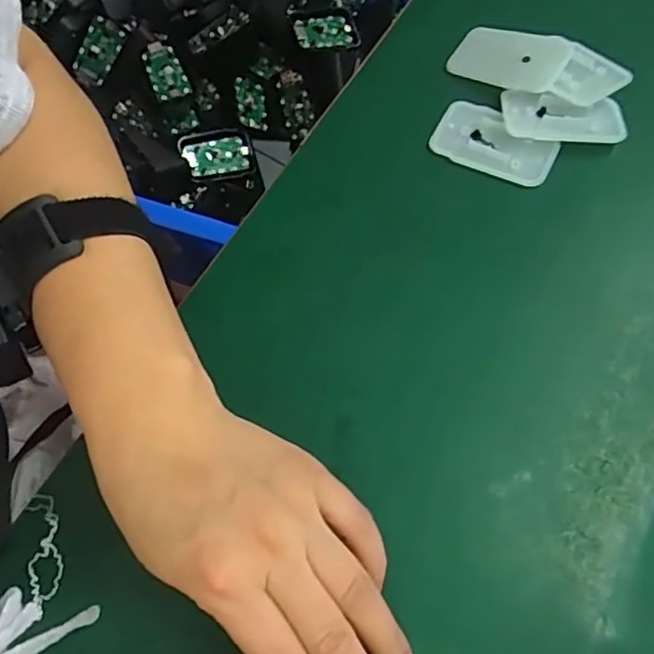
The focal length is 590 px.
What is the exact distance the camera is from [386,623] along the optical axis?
0.755 ft

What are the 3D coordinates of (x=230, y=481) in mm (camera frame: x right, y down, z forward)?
(-36, 58, 218)

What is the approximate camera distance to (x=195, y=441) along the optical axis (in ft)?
0.738

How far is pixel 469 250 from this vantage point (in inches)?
13.13

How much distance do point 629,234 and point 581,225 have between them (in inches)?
0.96

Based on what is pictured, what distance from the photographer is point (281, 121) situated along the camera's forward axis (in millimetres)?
572

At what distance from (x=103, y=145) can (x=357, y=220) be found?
0.143m

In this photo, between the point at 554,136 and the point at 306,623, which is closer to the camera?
the point at 306,623

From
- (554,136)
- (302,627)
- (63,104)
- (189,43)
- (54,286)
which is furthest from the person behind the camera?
(189,43)

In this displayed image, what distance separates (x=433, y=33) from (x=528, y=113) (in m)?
0.084

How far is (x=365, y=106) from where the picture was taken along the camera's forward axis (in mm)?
352

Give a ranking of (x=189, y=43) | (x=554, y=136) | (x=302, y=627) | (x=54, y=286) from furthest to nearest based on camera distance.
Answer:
(x=189, y=43), (x=554, y=136), (x=54, y=286), (x=302, y=627)

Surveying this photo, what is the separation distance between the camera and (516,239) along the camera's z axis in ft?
1.073

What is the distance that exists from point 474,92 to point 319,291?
0.150 metres

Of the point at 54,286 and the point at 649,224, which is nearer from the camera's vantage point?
the point at 54,286

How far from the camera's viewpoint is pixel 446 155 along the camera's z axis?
340 millimetres

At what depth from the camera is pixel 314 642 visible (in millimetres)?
207

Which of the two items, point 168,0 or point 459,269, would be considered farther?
point 168,0

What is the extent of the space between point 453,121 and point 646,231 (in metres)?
0.122

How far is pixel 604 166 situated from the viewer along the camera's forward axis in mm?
322

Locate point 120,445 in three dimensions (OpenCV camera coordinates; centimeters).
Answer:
(-7.9, 4.5, 22.4)

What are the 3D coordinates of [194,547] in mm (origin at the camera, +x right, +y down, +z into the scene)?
(-46, 77, 205)

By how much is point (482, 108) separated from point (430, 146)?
4.1 cm
